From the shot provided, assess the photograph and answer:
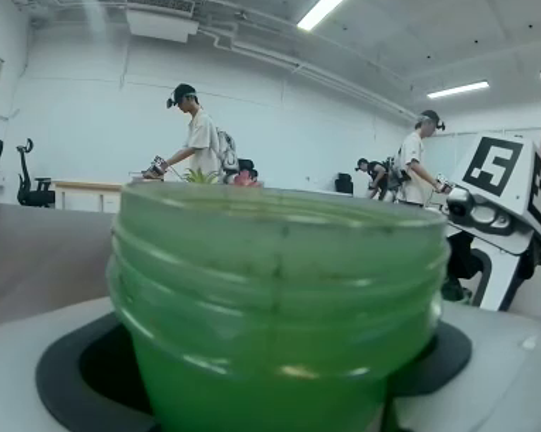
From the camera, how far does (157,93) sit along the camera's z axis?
264.1 cm

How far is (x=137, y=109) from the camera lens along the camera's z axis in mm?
2587

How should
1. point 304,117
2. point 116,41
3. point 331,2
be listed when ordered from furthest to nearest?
point 304,117
point 116,41
point 331,2

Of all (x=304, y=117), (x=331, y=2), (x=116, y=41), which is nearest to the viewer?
(x=331, y=2)

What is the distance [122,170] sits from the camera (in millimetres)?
2695

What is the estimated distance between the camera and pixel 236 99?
3130 millimetres

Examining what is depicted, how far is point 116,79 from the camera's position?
2334mm

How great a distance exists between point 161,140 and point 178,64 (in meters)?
1.255

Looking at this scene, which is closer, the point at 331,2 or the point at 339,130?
the point at 331,2

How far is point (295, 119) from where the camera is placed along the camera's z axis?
3.615 metres

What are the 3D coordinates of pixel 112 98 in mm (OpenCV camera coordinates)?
(-2340, -1671, 2386)

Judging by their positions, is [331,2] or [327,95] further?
[327,95]

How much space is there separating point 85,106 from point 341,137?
4.582 meters

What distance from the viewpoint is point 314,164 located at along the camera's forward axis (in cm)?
394.6

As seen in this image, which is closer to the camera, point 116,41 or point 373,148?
point 116,41

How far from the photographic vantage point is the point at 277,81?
3.321 m

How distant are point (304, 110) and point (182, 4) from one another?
8.677 ft

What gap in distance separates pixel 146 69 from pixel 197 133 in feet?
6.712

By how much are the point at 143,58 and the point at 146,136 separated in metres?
1.245

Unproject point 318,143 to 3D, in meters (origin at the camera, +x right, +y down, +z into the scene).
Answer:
(0.936, -1.400, 3.897)

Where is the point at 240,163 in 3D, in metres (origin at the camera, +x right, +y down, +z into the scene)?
(-0.470, -0.831, 3.247)

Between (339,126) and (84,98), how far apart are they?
4577 mm

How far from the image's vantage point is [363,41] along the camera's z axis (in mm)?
3026
